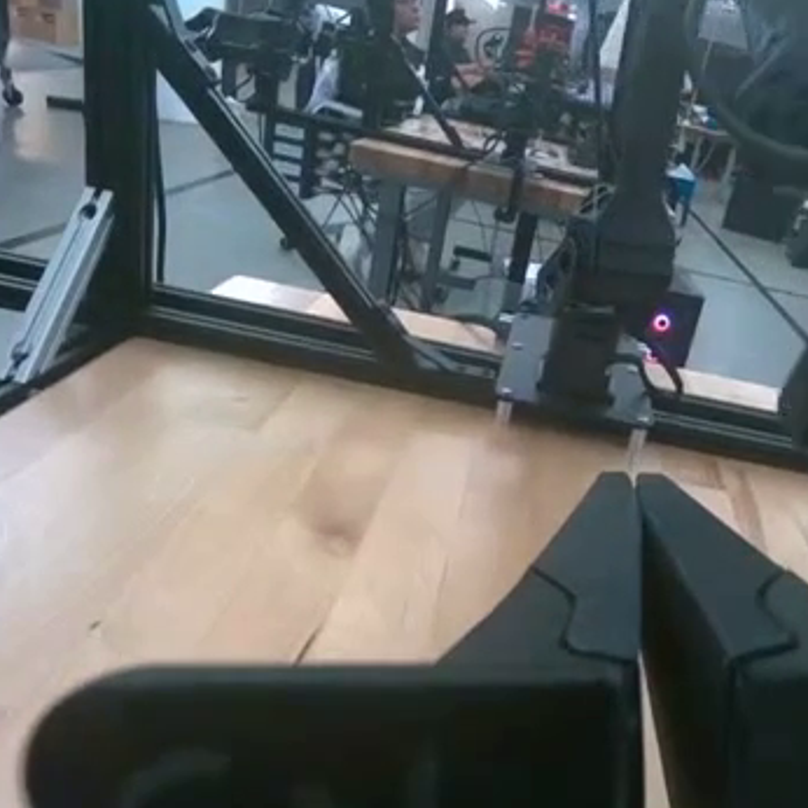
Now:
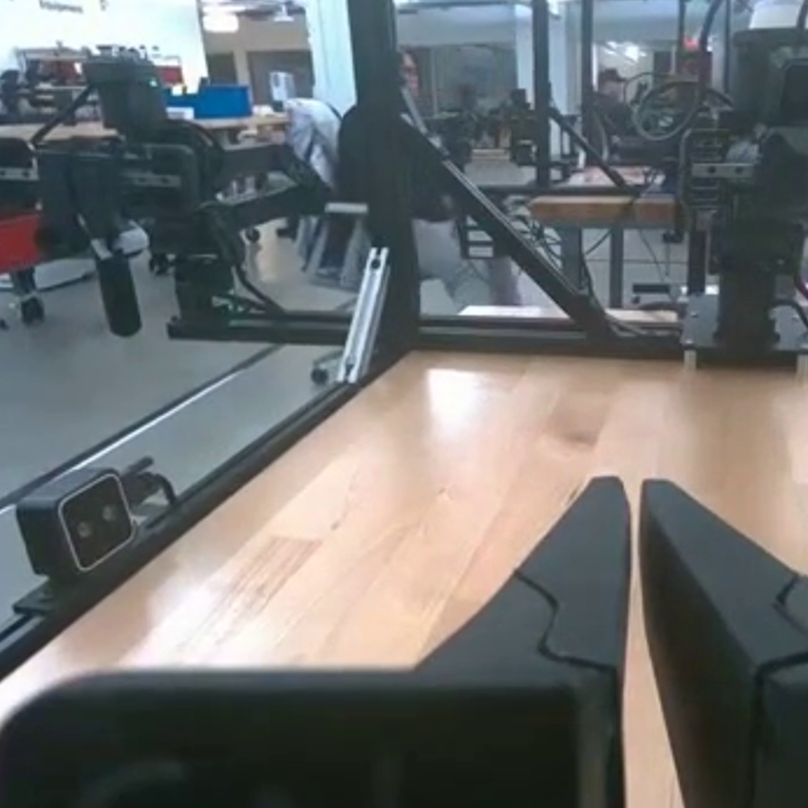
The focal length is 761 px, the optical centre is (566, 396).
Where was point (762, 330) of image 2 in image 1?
[594, 387]
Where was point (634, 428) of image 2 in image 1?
[416, 518]
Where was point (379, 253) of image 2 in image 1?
[98, 196]
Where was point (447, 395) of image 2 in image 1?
[164, 422]
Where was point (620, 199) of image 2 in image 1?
[454, 162]
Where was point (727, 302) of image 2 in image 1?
[559, 347]
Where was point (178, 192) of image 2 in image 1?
out of view
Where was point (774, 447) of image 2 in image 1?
hidden
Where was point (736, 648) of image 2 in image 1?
on the gripper
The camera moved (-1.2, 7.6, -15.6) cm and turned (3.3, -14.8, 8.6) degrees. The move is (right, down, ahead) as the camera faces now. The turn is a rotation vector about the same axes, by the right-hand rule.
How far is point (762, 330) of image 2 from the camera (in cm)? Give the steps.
Same point in image 1: (594, 387)
Lens distortion: small
With the camera's turn undone = (594, 387) rotated by (-3.3, 14.8, -8.6) degrees = (798, 412)
Disparity in y = 412 - 330 = 82 px
Pixels from centre = 412 - 396 = 16 px
Depth = (focal length * move down - pixels from centre * move ahead) / disparity = (761 * 7.6 - 16 * (-15.6)) / 82 = (5783.6 - (-249.6)) / 82 = 6033.2 / 82 = 73.6 cm
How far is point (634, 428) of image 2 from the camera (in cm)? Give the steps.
Same point in image 1: (416, 518)
Lens distortion: small
With the camera's turn undone = (416, 518) rotated by (-3.3, 14.8, -8.6) degrees = (636, 568)
Disparity in y = 568 - 428 = 140 px
Pixels from centre = 568 - 396 = 172 px
Depth = (focal length * move down - pixels from centre * move ahead) / disparity = (761 * 7.6 - 172 * (-15.6)) / 140 = (5783.6 - (-2683.2)) / 140 = 8466.8 / 140 = 60.5 cm
